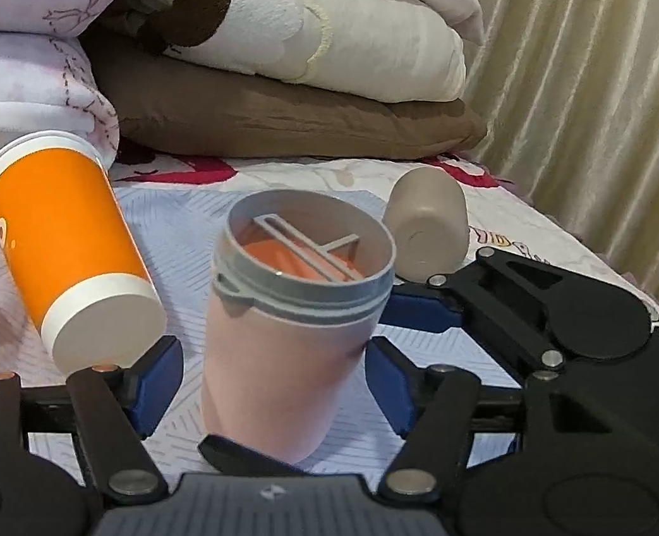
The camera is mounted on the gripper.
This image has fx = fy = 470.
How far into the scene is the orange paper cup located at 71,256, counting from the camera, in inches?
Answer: About 7.5 in from the camera.
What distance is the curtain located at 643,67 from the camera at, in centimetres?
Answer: 80.1 cm, roughly.
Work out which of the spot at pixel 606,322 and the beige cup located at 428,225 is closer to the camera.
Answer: Pretty sure it's the spot at pixel 606,322.
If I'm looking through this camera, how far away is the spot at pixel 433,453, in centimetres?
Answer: Maybe 7.0 cm.
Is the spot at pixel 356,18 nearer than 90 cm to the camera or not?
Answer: Yes
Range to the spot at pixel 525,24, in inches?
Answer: Around 41.4 in.
